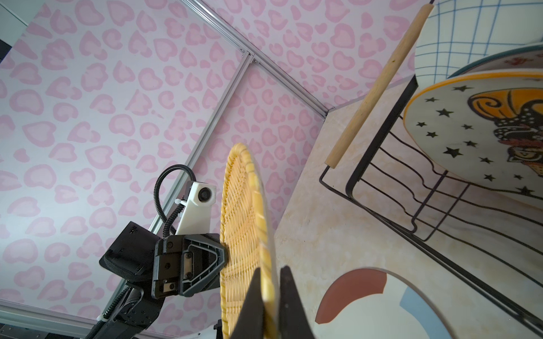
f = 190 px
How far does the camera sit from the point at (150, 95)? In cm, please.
~65 cm.

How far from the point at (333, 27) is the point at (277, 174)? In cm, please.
~51 cm.

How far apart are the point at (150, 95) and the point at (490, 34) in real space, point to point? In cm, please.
~79 cm.

